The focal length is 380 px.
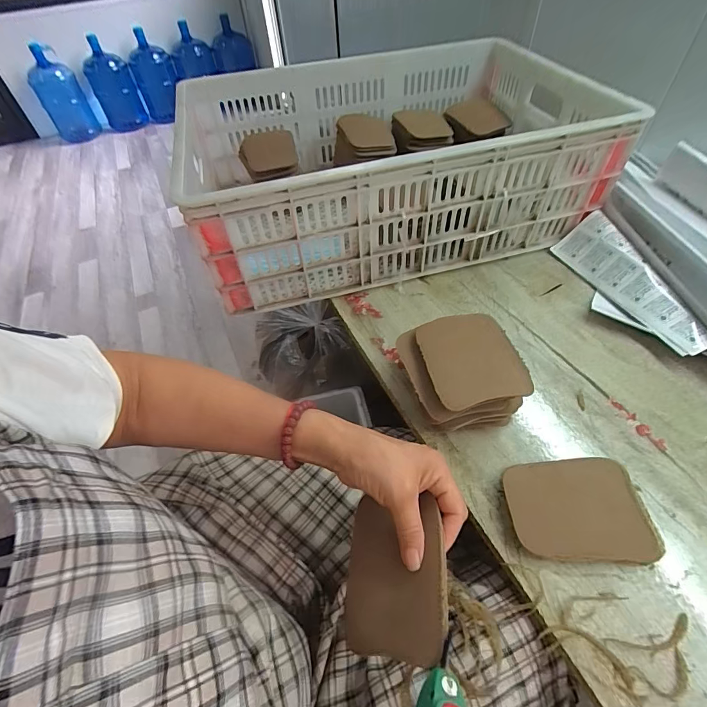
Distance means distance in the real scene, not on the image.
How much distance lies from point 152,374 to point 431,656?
29.7 cm

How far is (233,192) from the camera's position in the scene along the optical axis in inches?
16.04

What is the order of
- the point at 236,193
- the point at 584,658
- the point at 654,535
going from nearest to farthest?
the point at 584,658, the point at 654,535, the point at 236,193

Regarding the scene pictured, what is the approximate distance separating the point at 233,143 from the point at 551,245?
2.116 ft

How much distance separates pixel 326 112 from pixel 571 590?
2.803 ft

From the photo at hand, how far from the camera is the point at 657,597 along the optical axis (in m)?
0.315

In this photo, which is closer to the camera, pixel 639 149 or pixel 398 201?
pixel 398 201

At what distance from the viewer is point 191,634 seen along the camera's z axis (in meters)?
0.187

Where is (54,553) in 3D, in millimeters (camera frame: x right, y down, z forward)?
(-112, 75, 141)

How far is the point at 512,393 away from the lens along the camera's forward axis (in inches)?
14.30

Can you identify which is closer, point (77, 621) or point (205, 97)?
point (77, 621)

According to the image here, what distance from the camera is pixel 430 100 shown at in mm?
820

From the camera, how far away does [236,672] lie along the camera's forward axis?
20.3 cm

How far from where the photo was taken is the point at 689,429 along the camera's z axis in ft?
1.348

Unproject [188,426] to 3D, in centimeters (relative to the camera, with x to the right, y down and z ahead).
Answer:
(-13.8, 6.1, 31.5)

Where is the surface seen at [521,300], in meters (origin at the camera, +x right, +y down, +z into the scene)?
(0.248, -0.078, 0.554)

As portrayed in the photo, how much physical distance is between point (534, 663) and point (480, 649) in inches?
1.76

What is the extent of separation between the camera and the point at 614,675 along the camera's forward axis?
28.6cm

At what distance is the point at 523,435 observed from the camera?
0.410 m

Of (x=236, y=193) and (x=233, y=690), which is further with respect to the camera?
(x=236, y=193)

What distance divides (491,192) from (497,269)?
0.126m

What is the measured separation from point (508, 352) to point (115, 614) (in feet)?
1.229

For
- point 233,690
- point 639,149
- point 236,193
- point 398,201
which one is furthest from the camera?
point 639,149
